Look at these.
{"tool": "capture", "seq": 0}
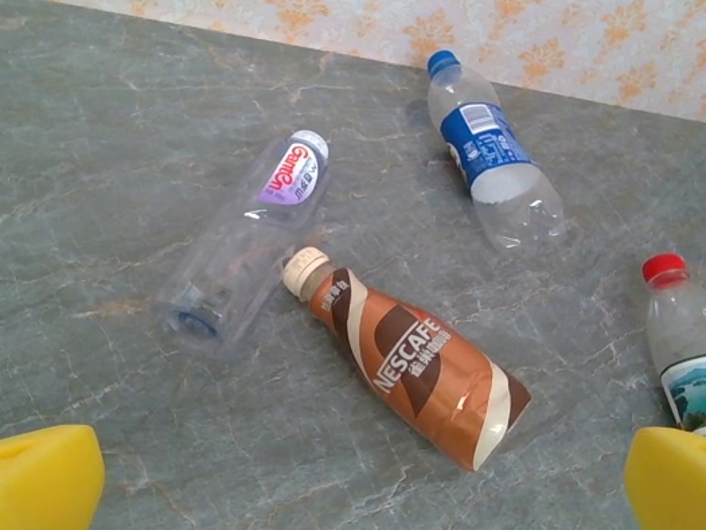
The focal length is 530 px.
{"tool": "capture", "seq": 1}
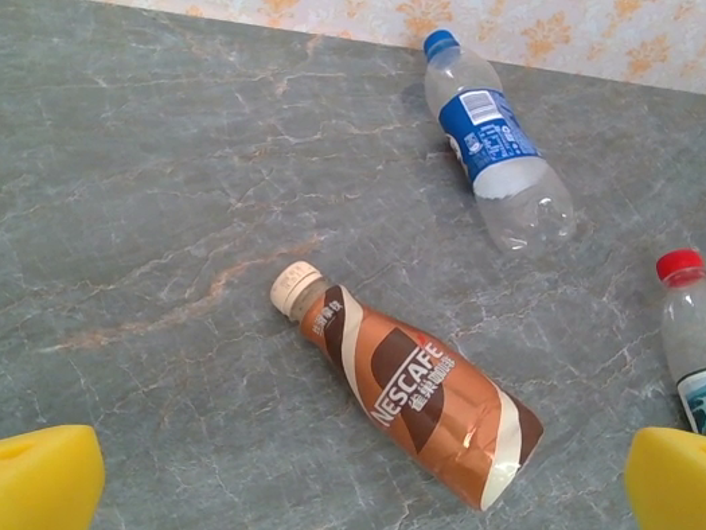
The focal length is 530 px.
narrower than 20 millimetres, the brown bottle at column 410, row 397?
No

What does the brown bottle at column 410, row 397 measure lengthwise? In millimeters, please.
161 millimetres

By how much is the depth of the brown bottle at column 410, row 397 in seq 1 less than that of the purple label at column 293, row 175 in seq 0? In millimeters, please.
78 millimetres

